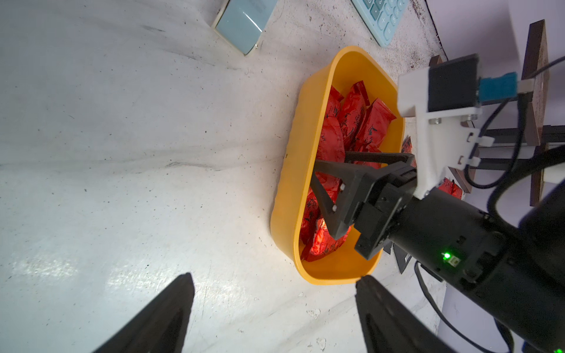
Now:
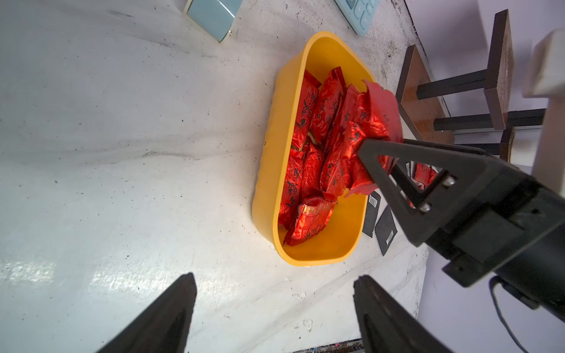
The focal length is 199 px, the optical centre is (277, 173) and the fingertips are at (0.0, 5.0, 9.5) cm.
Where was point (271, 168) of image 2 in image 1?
[295, 177]
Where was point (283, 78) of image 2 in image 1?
[306, 91]
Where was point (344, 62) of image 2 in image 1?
[368, 76]
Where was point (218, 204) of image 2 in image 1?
[237, 215]
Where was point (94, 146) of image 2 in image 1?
[122, 156]
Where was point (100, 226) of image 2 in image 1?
[123, 234]
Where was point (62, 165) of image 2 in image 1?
[92, 174]
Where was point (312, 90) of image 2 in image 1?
[334, 103]
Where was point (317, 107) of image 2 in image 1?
[339, 121]
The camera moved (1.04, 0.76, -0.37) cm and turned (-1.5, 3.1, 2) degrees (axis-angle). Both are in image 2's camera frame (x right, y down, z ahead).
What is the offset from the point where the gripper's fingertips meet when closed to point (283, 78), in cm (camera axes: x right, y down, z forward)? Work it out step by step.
Same point in image 1: (306, 91)
Lens distortion: small
Corrected for the turn = (306, 91) rotated by (1.5, -3.1, -2) degrees = (292, 85)
Parallax in x = 292 - 283 = 9 px, too small to triangulate
Estimated depth: about 23.0 cm
Right of the camera: about 0.7 cm
Down from the camera: about -10.3 cm
From the fingertips = (right, down, depth) - fingertips = (0.7, -10.3, 23.0) - (0.0, 5.0, 9.5) = (0.7, -15.3, 13.5) cm
Between the fingers? no
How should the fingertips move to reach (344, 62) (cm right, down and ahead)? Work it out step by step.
Same point in image 1: (368, 76)
Lens distortion: small
Corrected for the turn = (368, 76) rotated by (1.5, -3.1, -2) degrees = (353, 69)
Parallax in x = 353 - 344 = 9 px, too small to triangulate
Estimated depth: about 25.7 cm
Right of the camera: about 8.7 cm
Down from the camera: about -13.5 cm
From the fingertips = (right, down, depth) - fingertips = (8.7, -13.5, 25.7) - (0.0, 5.0, 9.5) = (8.7, -18.5, 16.2) cm
Between the fingers? no
